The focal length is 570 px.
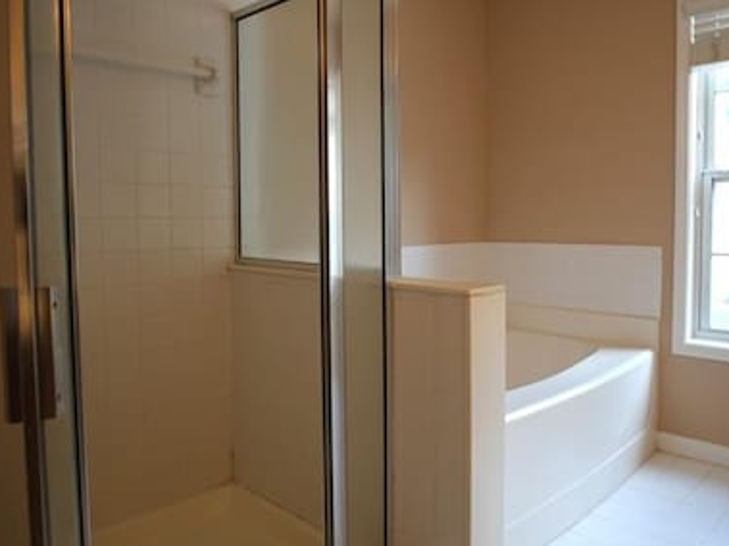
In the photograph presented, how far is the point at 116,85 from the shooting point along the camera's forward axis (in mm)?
2115

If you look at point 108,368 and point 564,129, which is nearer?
point 108,368

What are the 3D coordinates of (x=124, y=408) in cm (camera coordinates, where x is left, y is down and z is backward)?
(85, 49, -221)

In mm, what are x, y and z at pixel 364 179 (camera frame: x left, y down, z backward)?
(-7, -264, -1623)

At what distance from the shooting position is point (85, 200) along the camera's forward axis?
2101 mm

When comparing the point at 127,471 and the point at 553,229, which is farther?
the point at 553,229

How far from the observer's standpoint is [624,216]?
8.98ft

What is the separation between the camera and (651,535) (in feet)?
6.55

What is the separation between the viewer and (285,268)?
220cm

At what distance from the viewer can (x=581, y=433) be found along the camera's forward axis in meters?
2.12

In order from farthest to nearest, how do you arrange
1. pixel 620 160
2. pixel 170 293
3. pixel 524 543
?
pixel 620 160, pixel 170 293, pixel 524 543

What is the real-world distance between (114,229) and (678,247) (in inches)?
93.8

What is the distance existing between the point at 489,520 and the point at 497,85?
248 centimetres

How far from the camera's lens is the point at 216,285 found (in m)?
2.39

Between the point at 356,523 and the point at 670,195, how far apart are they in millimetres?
2022

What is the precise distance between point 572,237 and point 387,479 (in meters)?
1.80

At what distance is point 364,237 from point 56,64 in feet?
2.72

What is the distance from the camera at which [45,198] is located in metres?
1.06

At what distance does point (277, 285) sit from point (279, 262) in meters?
0.10

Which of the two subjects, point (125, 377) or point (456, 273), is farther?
point (456, 273)

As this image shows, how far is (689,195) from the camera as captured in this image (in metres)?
2.51

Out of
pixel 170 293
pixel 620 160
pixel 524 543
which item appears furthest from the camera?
pixel 620 160

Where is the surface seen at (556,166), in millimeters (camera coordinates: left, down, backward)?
(-1048, -579, -2989)
